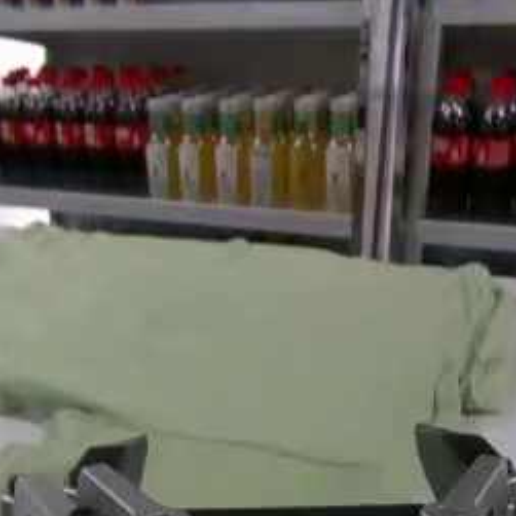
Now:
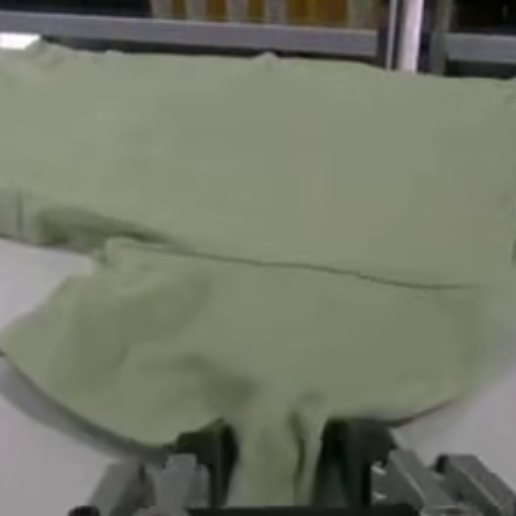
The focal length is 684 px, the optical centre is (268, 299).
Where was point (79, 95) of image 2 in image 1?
[64, 274]
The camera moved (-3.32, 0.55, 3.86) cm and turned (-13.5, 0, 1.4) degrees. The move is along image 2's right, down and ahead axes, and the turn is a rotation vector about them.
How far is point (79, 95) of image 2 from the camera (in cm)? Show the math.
In image 1: (64, 274)
Lens distortion: small
With the camera's turn undone = (64, 274) rotated by (13.5, 0, -1.4) degrees = (54, 113)
Parallax in x = 54 - 79 = -25 px
Pixels from centre = 54 - 268 = -214 px
Depth = (focal length * move right - pixels from centre * move ahead) / parallax = (684 * (-3.32) - (-214) * 3.86) / (-25) = (-2270.88 - (-826.04)) / (-25) = -1444.84 / (-25) = 57.8 cm
